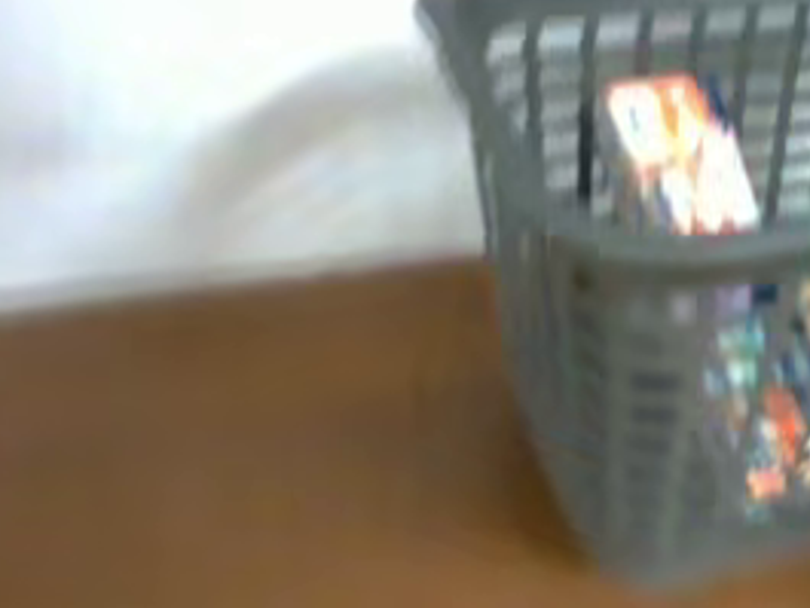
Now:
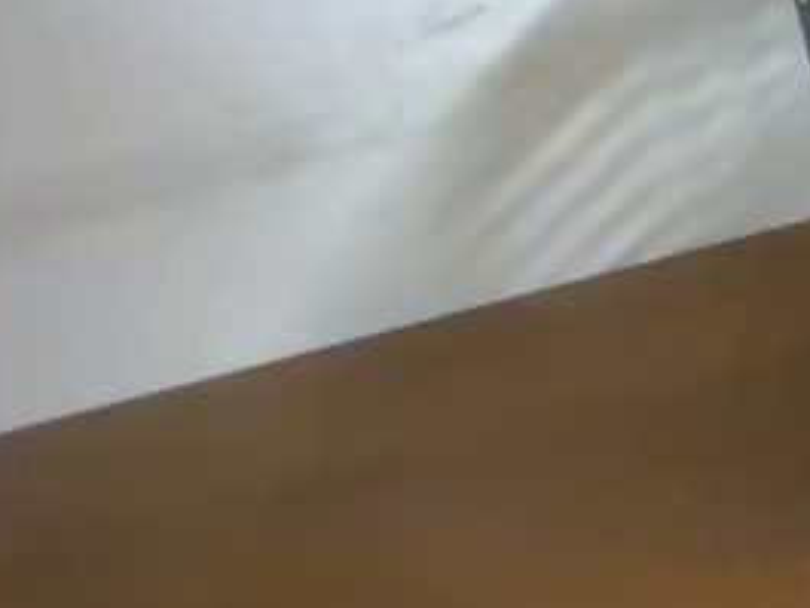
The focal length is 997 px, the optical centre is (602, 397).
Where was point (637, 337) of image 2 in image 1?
[338, 349]
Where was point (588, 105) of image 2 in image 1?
[315, 156]
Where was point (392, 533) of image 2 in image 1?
[153, 505]
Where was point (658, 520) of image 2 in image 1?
[349, 515]
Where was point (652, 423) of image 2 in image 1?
[348, 433]
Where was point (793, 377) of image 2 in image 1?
[447, 408]
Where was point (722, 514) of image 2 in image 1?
[392, 515]
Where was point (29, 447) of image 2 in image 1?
out of view
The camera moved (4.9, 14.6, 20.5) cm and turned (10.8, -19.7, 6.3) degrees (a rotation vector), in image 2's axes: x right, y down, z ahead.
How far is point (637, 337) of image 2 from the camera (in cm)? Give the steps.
Same point in image 1: (338, 349)
Lens distortion: small
Corrected for the turn = (338, 349) rotated by (-10.8, 19.7, -6.3) degrees = (693, 548)
Disparity in y = 548 − 337 = 211 px
Pixels from centre = 548 − 397 = 151 px
Depth = (focal length × move down − pixels from centre × move ahead) ÷ disparity = (997 × 14.6 − 151 × 20.5) ÷ 211 = (14556.2 − 3095.5) ÷ 211 = 11460.7 ÷ 211 = 54.3 cm
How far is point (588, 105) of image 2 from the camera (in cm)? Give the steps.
Same point in image 1: (315, 156)
Lens distortion: small
Corrected for the turn = (315, 156) rotated by (-10.8, 19.7, -6.3) degrees = (655, 368)
Disparity in y = 368 − 105 = 263 px
Pixels from centre = 368 − 397 = -29 px
Depth = (focal length × move down − pixels from centre × move ahead) ÷ disparity = (997 × 14.6 − (-29) × 20.5) ÷ 263 = (14556.2 − (-594.5)) ÷ 263 = 15150.7 ÷ 263 = 57.6 cm
